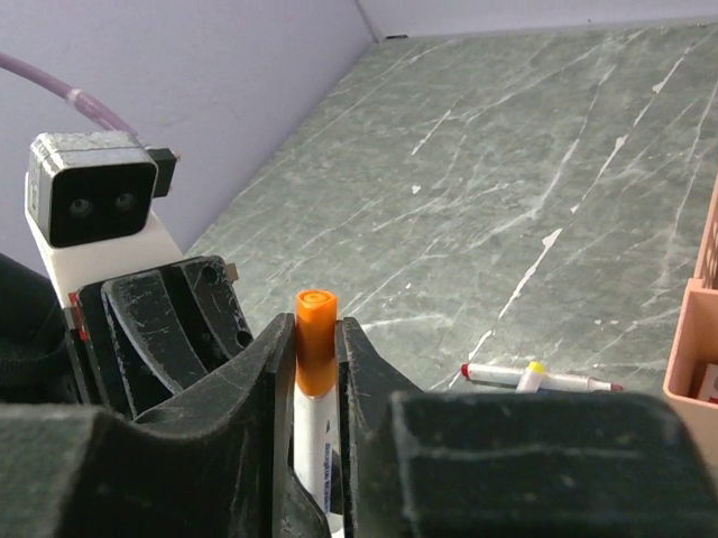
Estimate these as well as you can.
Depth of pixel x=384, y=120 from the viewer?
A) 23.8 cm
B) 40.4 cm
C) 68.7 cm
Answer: C
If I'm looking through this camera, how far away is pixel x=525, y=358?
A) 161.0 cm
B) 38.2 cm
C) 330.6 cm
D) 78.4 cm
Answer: B
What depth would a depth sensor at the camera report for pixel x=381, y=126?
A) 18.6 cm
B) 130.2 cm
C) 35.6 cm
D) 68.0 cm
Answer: D
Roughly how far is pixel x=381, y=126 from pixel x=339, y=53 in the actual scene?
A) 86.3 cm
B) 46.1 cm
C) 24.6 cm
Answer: C
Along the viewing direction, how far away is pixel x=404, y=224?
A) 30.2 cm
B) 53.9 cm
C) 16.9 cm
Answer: B
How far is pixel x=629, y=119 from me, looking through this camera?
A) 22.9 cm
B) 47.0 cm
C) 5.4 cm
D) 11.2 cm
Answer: B
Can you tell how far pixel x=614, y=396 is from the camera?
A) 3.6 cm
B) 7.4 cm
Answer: A
